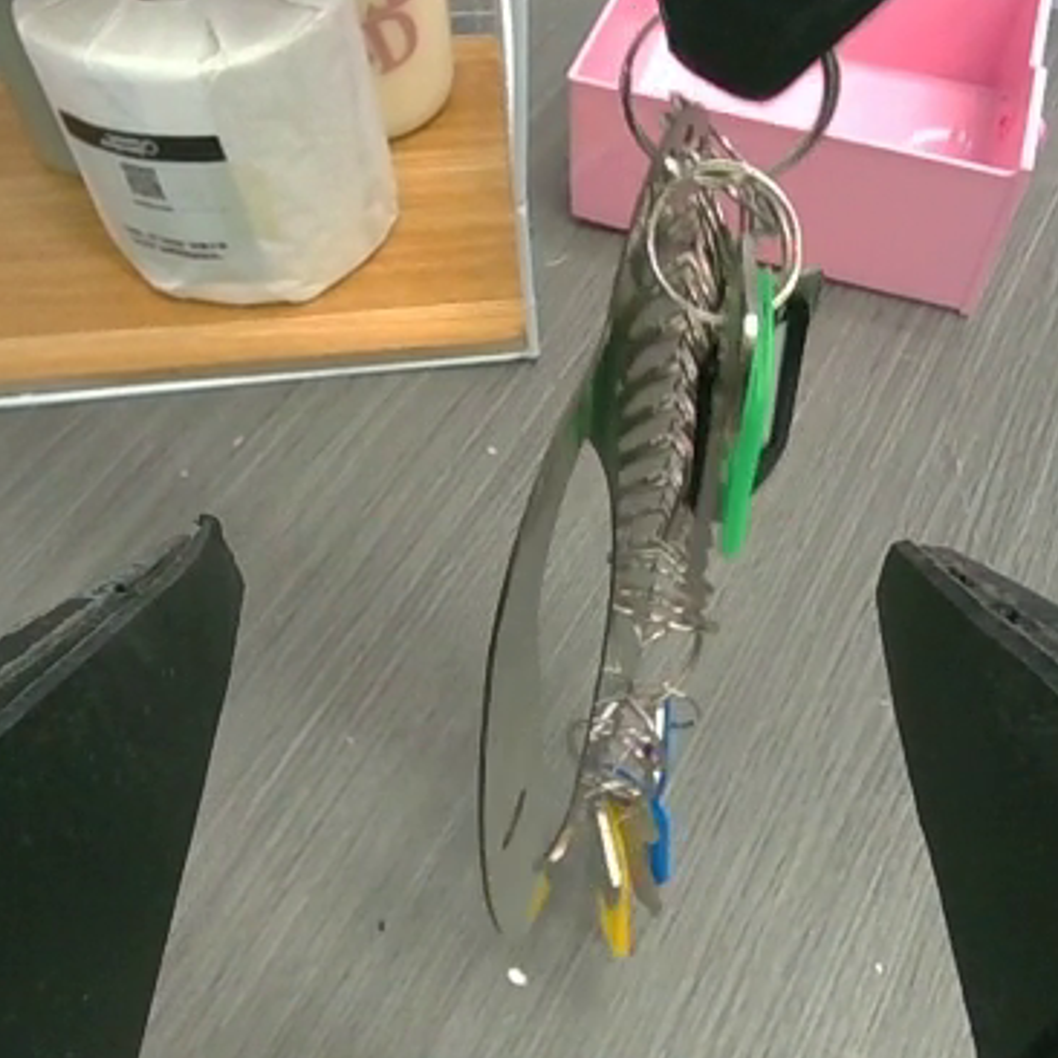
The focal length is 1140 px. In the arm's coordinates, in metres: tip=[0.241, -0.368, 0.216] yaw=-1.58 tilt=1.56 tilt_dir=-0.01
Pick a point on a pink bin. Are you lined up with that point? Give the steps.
Pink bin: at (909, 195)
Spot straight below the gripper: (588, 966)
Gap right in the picture: about 0.117 m
Gap up in the picture: about 0.241 m
Picture right, in the arm's axes = (cos(yaw), sin(yaw)) = (cos(-1.58), sin(-1.58)) = (-0.009, -1.000)
Picture up, in the arm's axes = (-sin(yaw), cos(yaw)) = (1.000, -0.009)
Move = gap right * picture right + gap up * picture up = 0.117 * (-0.009, -1.000) + 0.241 * (1.000, -0.009) = (0.240, -0.119) m
Goal = tip + move = (0.241, -0.368) + (0.240, -0.119) = (0.481, -0.487) m
Distance to move = sqrt(0.240^2 + (-0.119)^2) = 0.268 m
Lined up (within 0.02 m)? 0.268 >= 0.02, so no
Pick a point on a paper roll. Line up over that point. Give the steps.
Paper roll: at (189, 27)
Spot straight below the gripper: (588, 966)
Gap right in the picture: about -0.119 m
Gap up in the picture: about 0.236 m
Picture right, in the arm's axes = (cos(yaw), sin(yaw)) = (cos(-1.58), sin(-1.58)) = (-0.009, -1.000)
Picture up, in the arm's axes = (-sin(yaw), cos(yaw)) = (1.000, -0.009)
Move = gap right * picture right + gap up * picture up = -0.119 * (-0.009, -1.000) + 0.236 * (1.000, -0.009) = (0.237, 0.117) m
Goal = tip + move = (0.241, -0.368) + (0.237, 0.117) = (0.478, -0.251) m
Distance to move = sqrt(0.237^2 + 0.117^2) = 0.264 m
Already lined up (within 0.02 m)? 0.264 >= 0.02, so no
